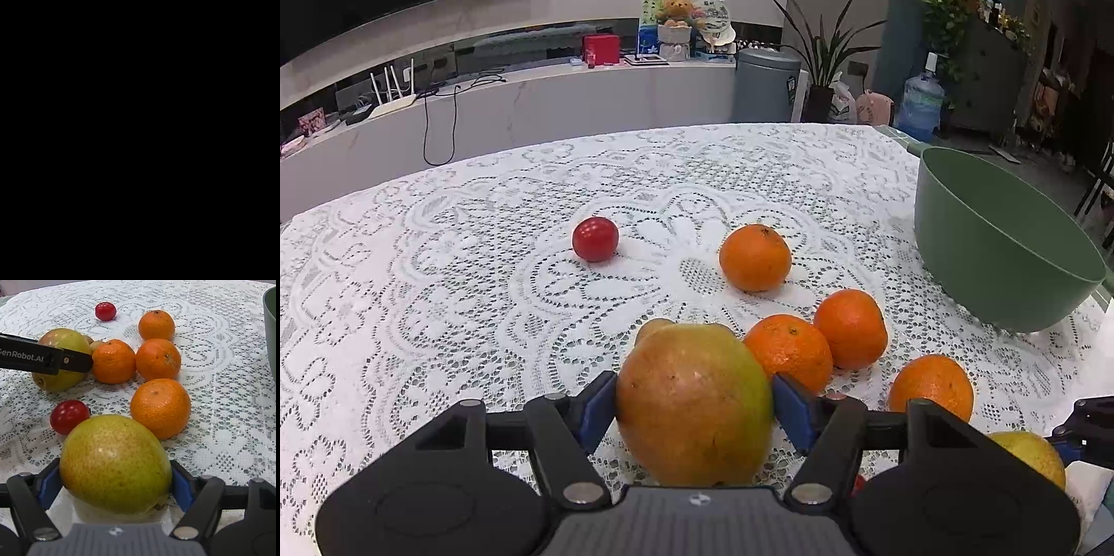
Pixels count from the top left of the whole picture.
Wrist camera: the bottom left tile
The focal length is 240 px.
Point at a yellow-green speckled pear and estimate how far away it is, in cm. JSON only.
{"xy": [115, 464], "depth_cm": 10.6}
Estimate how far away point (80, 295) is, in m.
0.477
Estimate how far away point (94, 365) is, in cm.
23.1
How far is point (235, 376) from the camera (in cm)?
21.9
